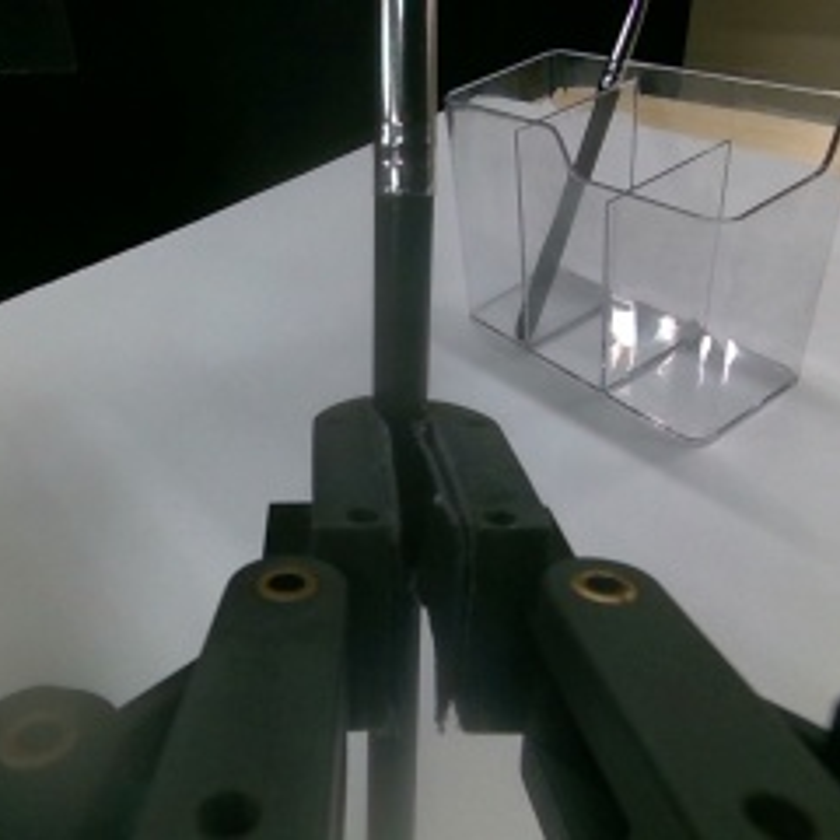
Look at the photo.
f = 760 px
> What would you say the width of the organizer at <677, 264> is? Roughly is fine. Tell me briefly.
About 13 cm, judging by the image.
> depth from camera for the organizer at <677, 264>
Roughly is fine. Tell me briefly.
23 cm.
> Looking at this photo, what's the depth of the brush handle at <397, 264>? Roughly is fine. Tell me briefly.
About 8 cm from the camera.
